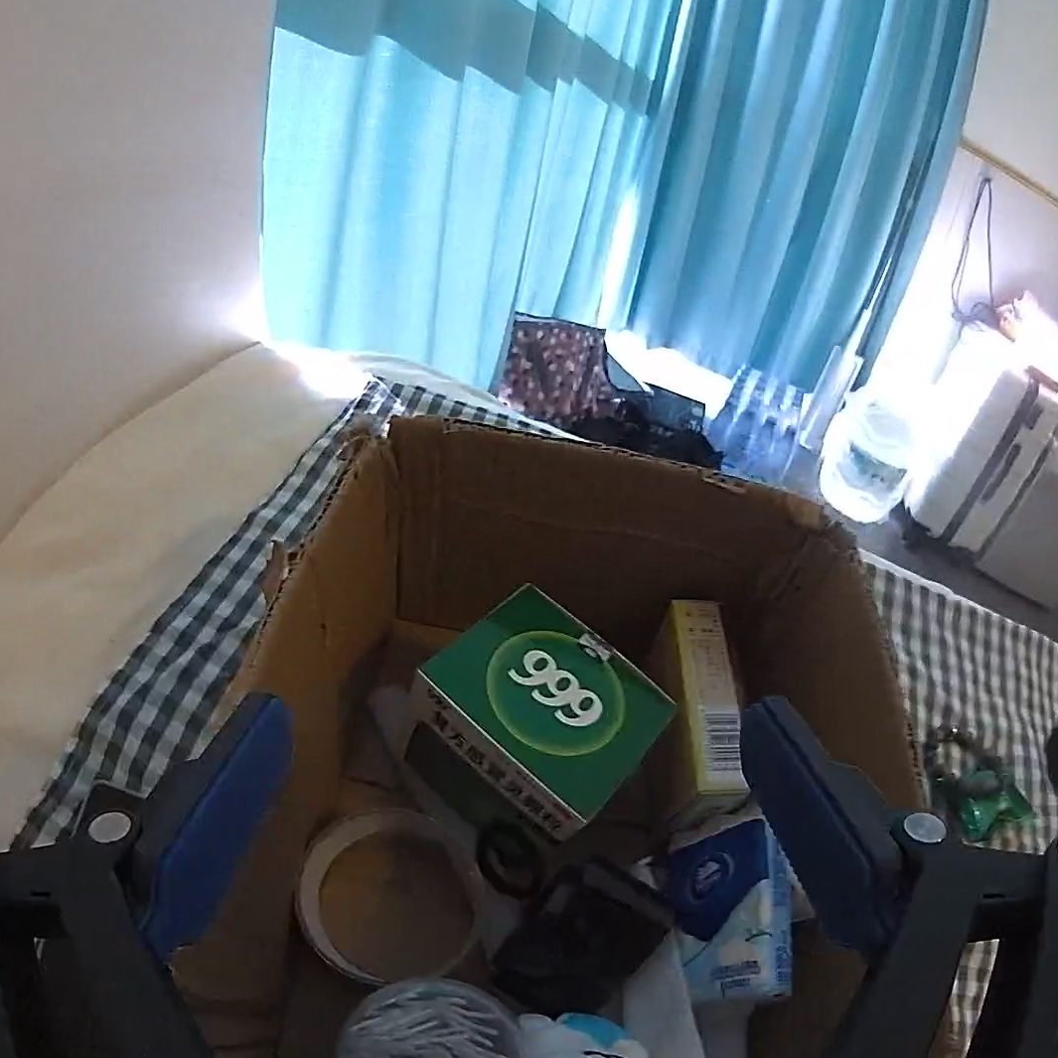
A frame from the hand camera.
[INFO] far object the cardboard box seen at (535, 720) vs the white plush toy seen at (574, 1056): cardboard box
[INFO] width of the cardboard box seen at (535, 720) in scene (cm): 8.8
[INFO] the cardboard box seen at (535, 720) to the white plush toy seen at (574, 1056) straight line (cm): 13.1
